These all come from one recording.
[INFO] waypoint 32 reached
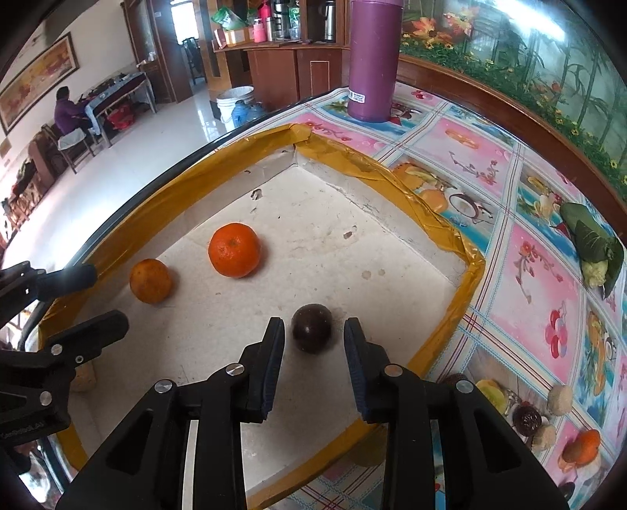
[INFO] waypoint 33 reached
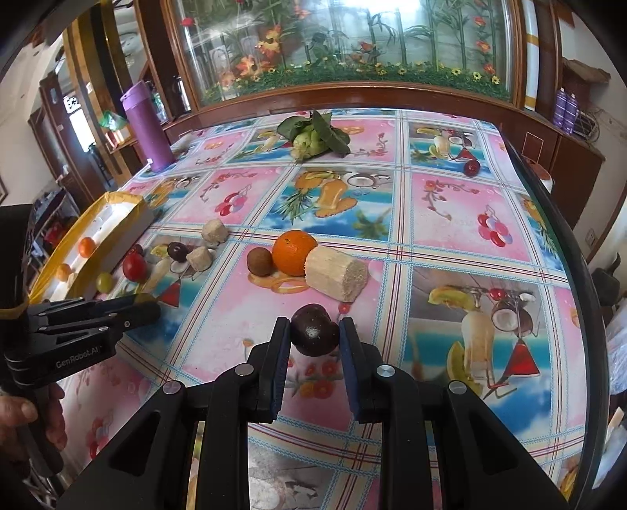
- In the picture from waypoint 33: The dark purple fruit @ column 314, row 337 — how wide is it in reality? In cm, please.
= 2.3
